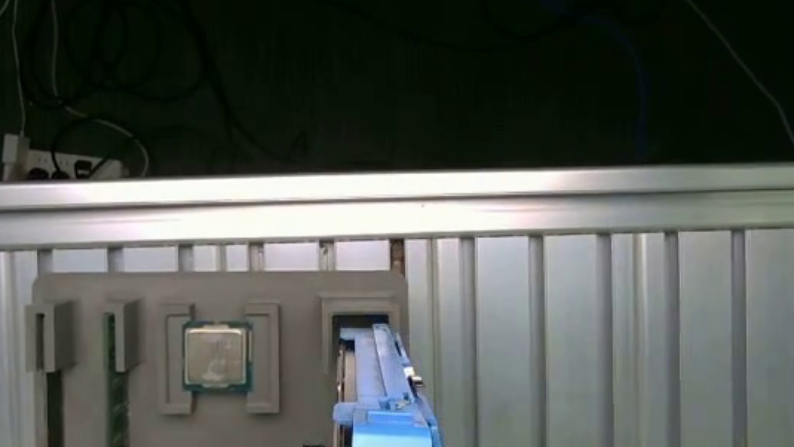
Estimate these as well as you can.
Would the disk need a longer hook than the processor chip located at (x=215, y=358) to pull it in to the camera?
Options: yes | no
no
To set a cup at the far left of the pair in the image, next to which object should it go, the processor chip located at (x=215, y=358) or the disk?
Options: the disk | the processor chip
the processor chip
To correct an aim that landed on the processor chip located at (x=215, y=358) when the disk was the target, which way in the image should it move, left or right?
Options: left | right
right
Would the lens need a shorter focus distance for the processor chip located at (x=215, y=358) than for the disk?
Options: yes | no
no
